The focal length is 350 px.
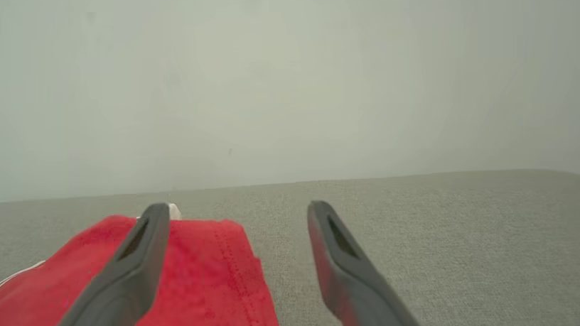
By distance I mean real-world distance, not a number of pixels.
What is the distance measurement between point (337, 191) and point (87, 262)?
28.4 centimetres

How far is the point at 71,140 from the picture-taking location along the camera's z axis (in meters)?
0.60

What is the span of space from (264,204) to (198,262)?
192mm

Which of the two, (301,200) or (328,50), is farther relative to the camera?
(328,50)

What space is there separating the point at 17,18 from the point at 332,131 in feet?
1.80

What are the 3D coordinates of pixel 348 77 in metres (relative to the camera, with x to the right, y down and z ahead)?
(0.089, -0.132, 0.555)

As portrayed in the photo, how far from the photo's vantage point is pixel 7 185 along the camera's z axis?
63.6cm

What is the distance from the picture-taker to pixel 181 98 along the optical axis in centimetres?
56.7

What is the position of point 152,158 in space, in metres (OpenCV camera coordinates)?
(-0.248, -0.008, 0.608)

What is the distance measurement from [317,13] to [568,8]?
0.35 metres

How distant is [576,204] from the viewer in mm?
377

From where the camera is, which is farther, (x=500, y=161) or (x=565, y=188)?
(x=500, y=161)

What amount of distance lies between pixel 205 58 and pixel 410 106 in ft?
1.08

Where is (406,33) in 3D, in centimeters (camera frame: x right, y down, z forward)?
(16.8, -18.7, 53.2)

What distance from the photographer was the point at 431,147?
0.59 metres

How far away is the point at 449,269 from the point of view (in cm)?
28.4

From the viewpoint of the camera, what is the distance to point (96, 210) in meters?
0.41

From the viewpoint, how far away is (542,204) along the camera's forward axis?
0.38 meters

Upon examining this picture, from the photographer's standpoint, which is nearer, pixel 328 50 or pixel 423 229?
pixel 423 229

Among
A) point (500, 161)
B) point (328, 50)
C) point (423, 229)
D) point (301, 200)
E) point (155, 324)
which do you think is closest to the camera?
point (155, 324)

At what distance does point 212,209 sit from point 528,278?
0.29m

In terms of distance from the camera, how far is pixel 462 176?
0.46 meters

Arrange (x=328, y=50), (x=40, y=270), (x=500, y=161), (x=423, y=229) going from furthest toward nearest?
1. (x=500, y=161)
2. (x=328, y=50)
3. (x=423, y=229)
4. (x=40, y=270)
